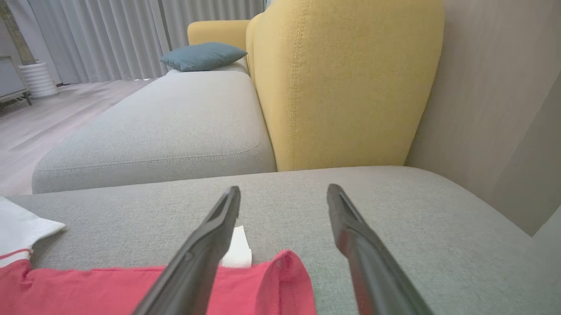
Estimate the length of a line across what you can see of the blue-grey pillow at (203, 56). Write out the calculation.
True size ≈ 55.5 cm
Edge pixels: (164, 63), (243, 50)
Apparent size = sqrt((243 - 164)^2 + (63 - 50)^2) = 80 px
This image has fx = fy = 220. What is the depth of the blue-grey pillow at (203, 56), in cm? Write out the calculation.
Depth = focal length * true size / apparent size = 220 * 55.5 / 80 = 152.6 cm
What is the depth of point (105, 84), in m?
2.875
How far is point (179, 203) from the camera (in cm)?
28.3
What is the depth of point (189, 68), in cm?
133.5
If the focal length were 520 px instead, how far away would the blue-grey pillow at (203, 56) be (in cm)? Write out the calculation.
Depth = focal length * true size / apparent size = 520 * 55.5 / 80 = 360.8 cm
